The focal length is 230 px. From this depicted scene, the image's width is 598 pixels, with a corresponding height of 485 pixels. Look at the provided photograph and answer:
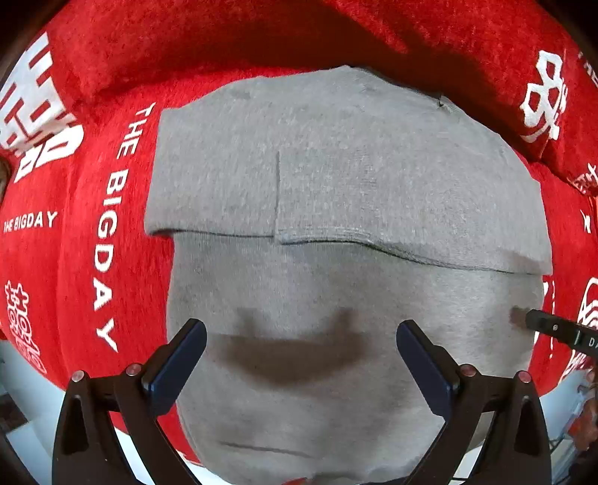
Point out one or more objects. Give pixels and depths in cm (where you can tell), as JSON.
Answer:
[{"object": "red plush blanket", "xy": [74, 261]}, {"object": "grey garment", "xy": [336, 209], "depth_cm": 18.0}]

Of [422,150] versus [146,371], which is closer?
[146,371]

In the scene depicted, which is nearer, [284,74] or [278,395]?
[278,395]

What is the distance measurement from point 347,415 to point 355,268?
132 mm

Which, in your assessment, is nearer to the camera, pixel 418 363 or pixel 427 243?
pixel 418 363

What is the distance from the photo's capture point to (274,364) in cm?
16.9

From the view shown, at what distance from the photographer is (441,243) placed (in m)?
0.180

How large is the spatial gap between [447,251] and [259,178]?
18.2cm

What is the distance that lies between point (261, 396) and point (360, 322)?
104 millimetres

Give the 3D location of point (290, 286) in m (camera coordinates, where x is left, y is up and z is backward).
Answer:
(0.007, -0.026, -0.178)

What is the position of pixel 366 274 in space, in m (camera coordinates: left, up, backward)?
(-0.054, -0.018, -0.180)

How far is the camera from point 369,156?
0.193 metres

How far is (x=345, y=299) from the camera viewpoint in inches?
6.99

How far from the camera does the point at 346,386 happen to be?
0.167m

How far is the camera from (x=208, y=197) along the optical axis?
0.601 feet

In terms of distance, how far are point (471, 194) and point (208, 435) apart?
36.3cm

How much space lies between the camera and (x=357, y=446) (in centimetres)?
15.5

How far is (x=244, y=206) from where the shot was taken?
182 mm
